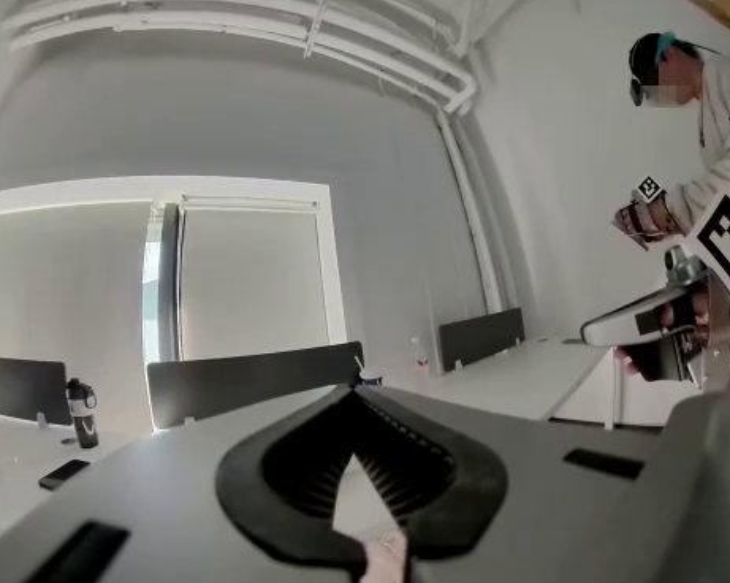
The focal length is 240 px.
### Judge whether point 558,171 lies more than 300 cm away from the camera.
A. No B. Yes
A

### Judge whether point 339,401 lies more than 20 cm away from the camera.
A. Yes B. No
B

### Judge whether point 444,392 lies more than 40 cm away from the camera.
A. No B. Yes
B

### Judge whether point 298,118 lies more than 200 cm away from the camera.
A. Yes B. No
B

